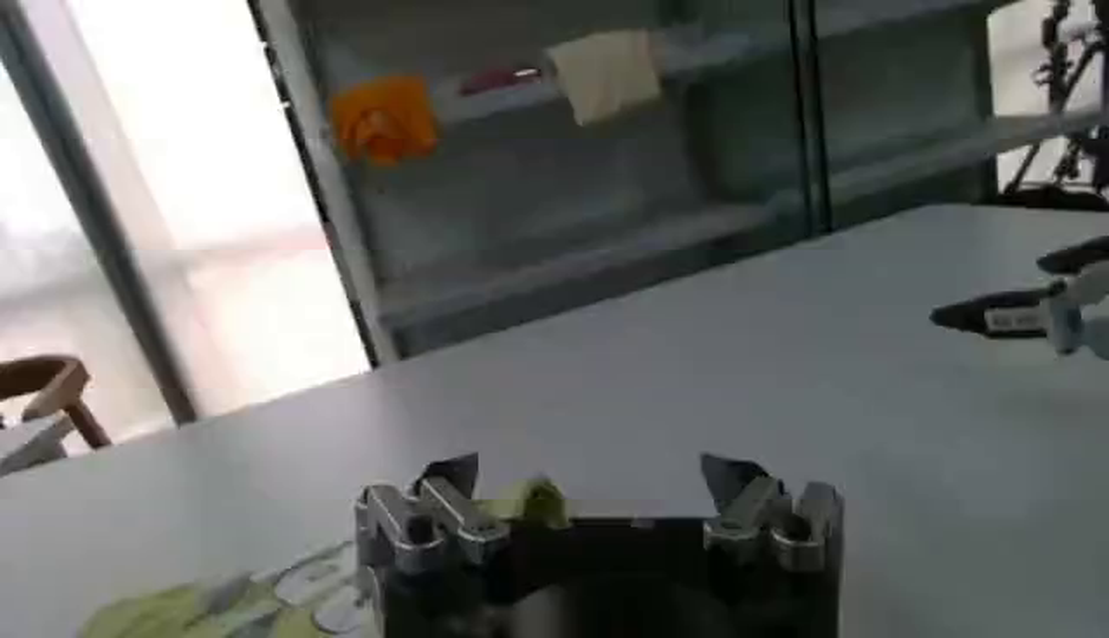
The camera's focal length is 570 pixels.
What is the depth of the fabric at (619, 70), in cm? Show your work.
Real size ≈ 19.9 cm
Edges: (561, 88), (652, 61)
Size in the image = √((652 - 561)² + (88 - 61)²) = 95 px
Distance = focal length · real size / size in the image = 570 · 19.9 / 95 = 119.4 cm
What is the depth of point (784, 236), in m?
1.35
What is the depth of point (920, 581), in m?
0.23
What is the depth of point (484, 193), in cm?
149.7
